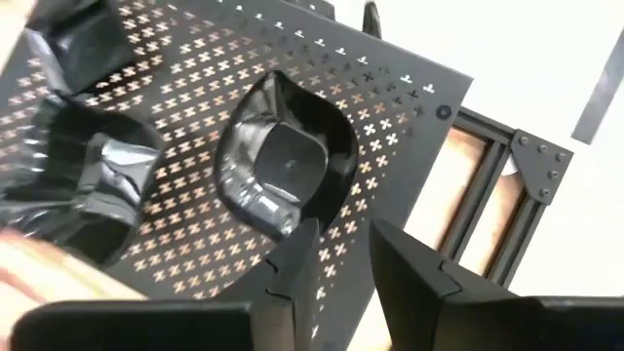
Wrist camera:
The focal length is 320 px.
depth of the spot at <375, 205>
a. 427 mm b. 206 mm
b. 206 mm
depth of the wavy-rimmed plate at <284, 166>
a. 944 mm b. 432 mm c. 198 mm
c. 198 mm
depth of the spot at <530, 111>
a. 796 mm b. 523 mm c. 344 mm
c. 344 mm
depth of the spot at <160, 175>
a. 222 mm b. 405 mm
a. 222 mm
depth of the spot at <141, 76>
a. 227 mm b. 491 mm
a. 227 mm
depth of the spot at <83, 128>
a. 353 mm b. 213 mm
b. 213 mm
